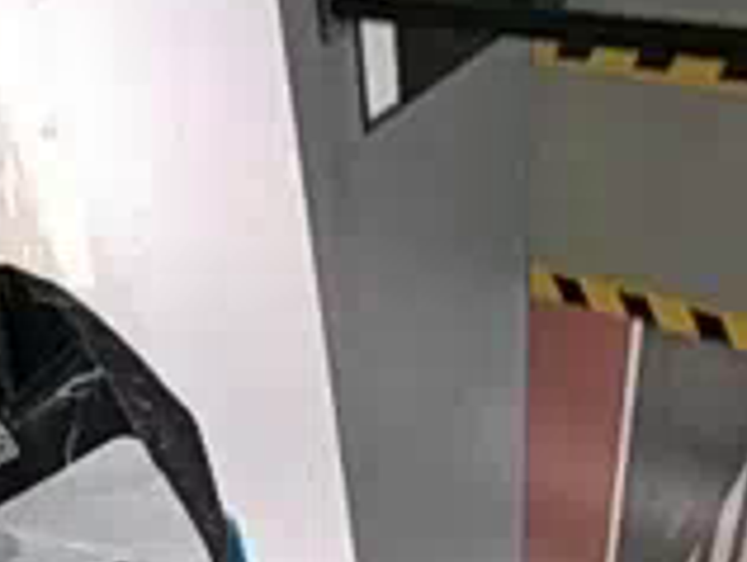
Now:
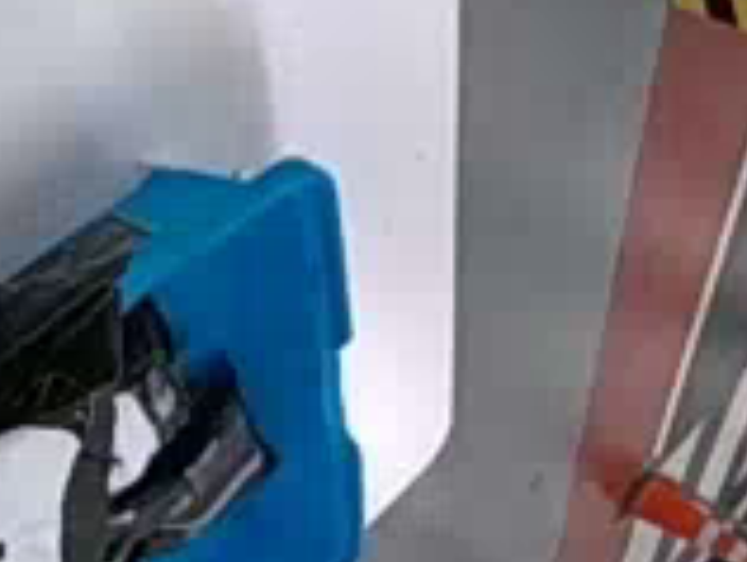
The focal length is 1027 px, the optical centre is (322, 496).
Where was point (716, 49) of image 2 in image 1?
[577, 326]
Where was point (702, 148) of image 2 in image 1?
[582, 409]
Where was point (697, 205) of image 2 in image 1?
[587, 451]
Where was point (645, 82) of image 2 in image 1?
[520, 360]
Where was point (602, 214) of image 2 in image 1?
[502, 477]
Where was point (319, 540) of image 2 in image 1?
out of view
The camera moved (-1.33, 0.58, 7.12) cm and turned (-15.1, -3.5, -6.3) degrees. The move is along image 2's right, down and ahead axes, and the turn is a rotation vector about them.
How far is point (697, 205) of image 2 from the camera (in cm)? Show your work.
Match in image 1: (587, 451)
Lens distortion: small
Without the rotation = (587, 451) rotated by (15.1, 3.5, 6.3) degrees = (688, 203)
Disparity in x = 688 − 697 = -9 px, too small to triangulate
Estimated depth ≈ 351.4 cm
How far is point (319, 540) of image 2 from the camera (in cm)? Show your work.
Match in image 1: out of view, so can't triangulate
Estimated depth ≈ 63.1 cm
